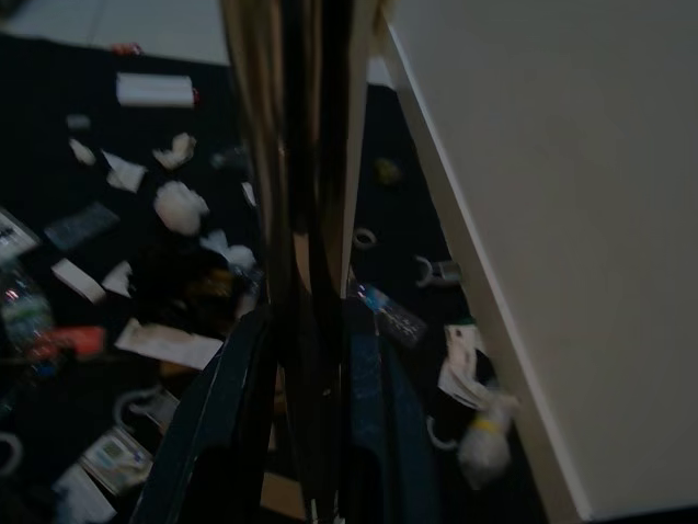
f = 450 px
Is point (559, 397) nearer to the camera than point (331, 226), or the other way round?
point (331, 226)
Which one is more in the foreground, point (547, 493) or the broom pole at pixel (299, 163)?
broom pole at pixel (299, 163)
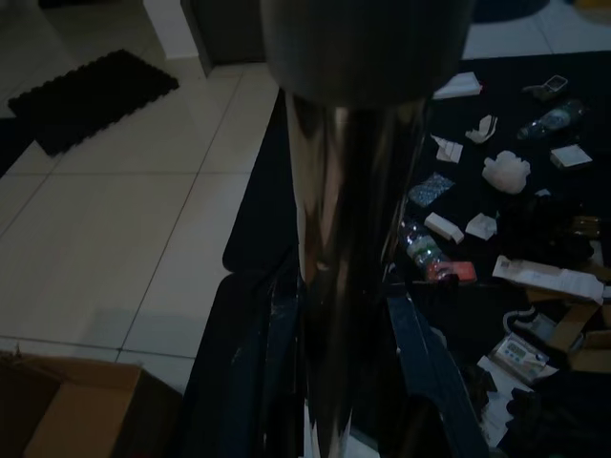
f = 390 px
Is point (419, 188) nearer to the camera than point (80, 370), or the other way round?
point (80, 370)
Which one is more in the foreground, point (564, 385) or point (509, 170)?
point (564, 385)
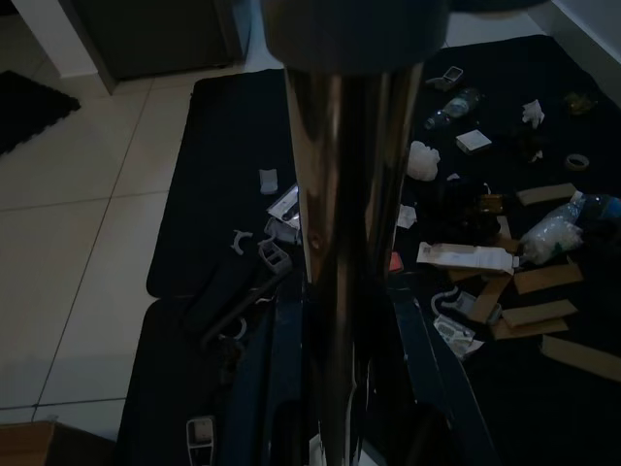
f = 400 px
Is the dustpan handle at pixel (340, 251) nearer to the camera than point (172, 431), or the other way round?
dustpan handle at pixel (340, 251)
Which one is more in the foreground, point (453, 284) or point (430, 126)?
point (453, 284)
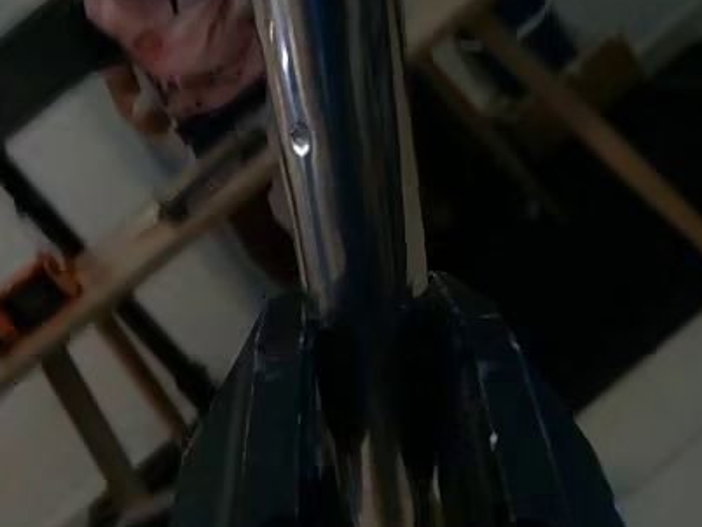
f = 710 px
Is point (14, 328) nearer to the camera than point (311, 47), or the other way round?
point (311, 47)
